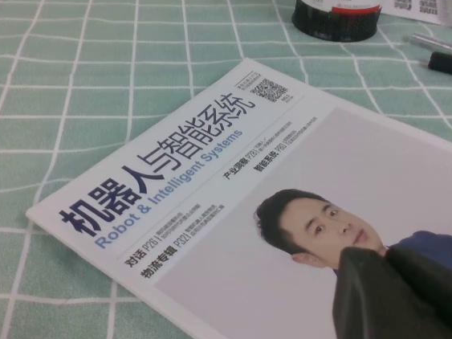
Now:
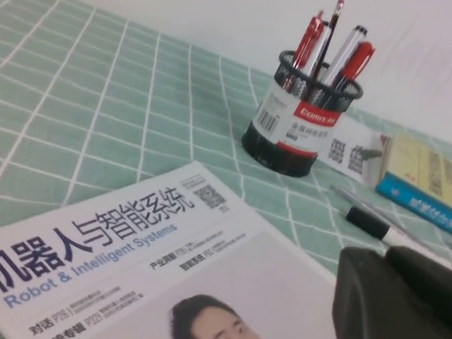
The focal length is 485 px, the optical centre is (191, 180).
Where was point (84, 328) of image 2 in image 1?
[175, 250]
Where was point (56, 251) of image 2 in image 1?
[130, 187]
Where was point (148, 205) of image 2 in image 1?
[207, 118]
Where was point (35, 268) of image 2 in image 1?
[115, 208]
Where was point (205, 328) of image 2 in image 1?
[294, 221]
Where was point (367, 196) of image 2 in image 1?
[448, 36]
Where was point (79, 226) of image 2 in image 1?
[145, 158]
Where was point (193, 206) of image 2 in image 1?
[253, 105]
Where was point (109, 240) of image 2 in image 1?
[177, 163]
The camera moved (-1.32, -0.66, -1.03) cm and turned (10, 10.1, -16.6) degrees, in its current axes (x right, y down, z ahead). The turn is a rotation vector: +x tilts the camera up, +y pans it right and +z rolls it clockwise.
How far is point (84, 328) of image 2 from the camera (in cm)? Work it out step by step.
In image 1: (175, 250)
Lens distortion: small
Without the rotation = (175, 250) rotated by (-10, -10.1, 16.6) degrees = (53, 321)
Parallax in x = 53 - 84 = -31 px
Pixels from centre = 53 - 191 = -138 px
Depth = (focal length * move right - pixels from centre * move ahead) / parallax = (485 * (-1.32) - (-138) * (-1.03)) / (-31) = (-640.2 - 142.14) / (-31) = -782.34 / (-31) = 25.2 cm
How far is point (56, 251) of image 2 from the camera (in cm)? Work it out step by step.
In image 1: (130, 187)
Lens distortion: small
Without the rotation = (130, 187) rotated by (-10, -10.1, 16.6) degrees = (28, 242)
Parallax in x = 28 - 56 = -28 px
Pixels from centre = 28 - 191 = -163 px
Depth = (focal length * move right - pixels from centre * move ahead) / parallax = (485 * (-1.32) - (-163) * (-1.03)) / (-28) = (-640.2 - 167.89) / (-28) = -808.09 / (-28) = 28.9 cm
